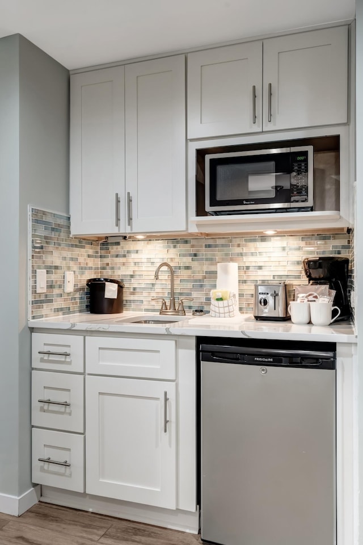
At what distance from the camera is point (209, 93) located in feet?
7.29

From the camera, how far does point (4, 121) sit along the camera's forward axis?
2189mm

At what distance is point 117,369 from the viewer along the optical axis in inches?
81.9

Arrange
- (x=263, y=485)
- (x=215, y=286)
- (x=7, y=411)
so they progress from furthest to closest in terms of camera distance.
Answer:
(x=215, y=286)
(x=7, y=411)
(x=263, y=485)

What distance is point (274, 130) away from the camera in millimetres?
2115

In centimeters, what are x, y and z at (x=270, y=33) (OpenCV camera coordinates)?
(45, -121, 212)

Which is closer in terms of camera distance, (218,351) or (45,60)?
(218,351)

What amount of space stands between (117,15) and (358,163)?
1.32 meters

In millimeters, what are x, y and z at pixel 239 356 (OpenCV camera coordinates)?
(257, 372, 1837)

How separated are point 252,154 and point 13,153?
123cm

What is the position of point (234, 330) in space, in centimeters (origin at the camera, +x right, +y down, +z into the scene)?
(24, 26, 188)

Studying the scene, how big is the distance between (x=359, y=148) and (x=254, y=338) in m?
0.91

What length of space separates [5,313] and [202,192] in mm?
1255

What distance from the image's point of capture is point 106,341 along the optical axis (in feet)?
6.90

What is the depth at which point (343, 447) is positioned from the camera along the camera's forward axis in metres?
1.72

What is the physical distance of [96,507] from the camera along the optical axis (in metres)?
2.17

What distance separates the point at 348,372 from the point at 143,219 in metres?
1.32

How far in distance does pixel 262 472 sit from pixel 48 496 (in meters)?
1.23

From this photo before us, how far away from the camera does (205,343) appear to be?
1.99 metres

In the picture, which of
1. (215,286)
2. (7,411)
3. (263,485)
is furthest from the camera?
(215,286)

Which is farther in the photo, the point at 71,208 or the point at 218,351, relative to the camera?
the point at 71,208

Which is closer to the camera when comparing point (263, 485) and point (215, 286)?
point (263, 485)

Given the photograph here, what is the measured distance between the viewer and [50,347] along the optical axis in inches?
87.4
